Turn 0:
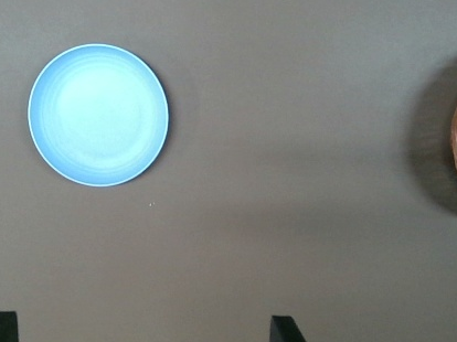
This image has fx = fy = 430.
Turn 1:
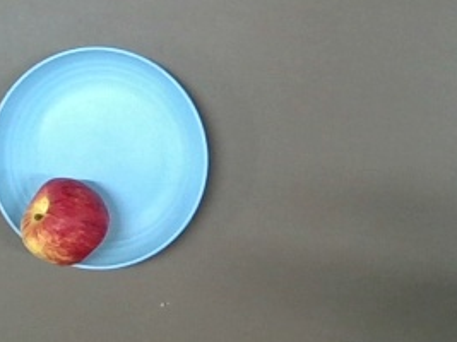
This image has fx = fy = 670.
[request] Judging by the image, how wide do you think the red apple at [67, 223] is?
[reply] Around 72 mm across.
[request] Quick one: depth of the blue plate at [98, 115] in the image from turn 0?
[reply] Estimated at 617 mm.
